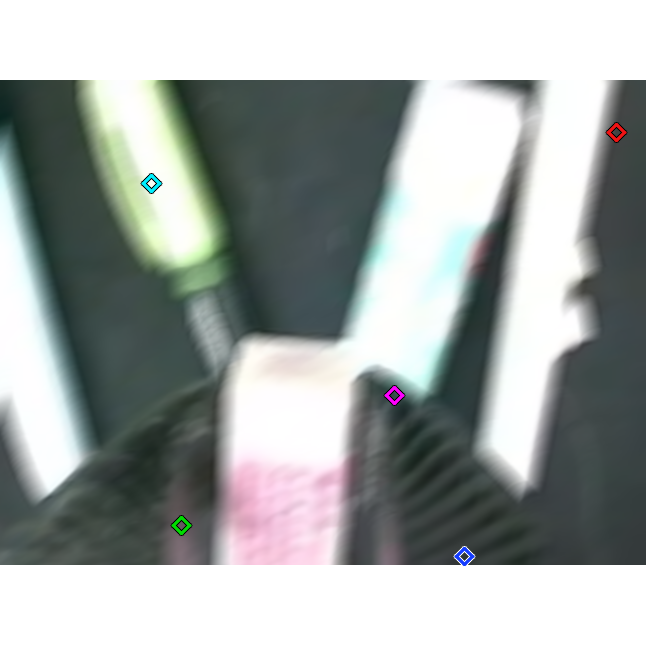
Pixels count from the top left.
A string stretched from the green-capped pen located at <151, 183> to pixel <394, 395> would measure 69 millimetres.
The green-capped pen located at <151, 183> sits 167 millimetres from the camera.
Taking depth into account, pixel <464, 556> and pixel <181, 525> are 33 millimetres apart.
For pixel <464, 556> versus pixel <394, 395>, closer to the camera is pixel <464, 556>.
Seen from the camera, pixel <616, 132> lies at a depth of 172 millimetres.
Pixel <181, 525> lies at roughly 104 millimetres from the camera.
